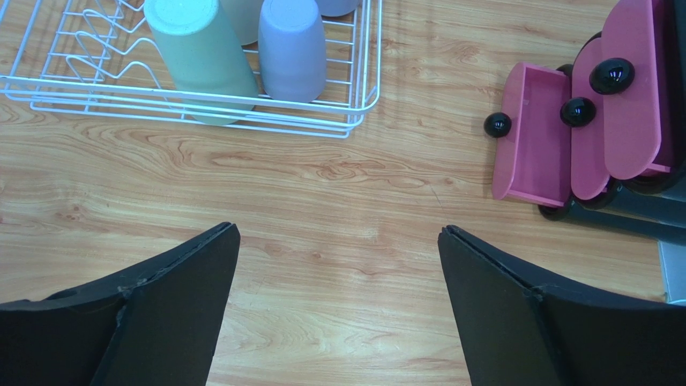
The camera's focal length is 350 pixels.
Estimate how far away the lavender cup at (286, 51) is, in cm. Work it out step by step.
Real size ≈ 6.7 cm
Endpoints: (259, 51), (326, 51)
Apparent size = 326 - 259 = 67 px
Depth = focal length * real size / apparent size = 350 * 6.7 / 67 = 35.0 cm
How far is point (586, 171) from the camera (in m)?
0.34
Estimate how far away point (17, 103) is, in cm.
41.5
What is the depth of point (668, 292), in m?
0.40
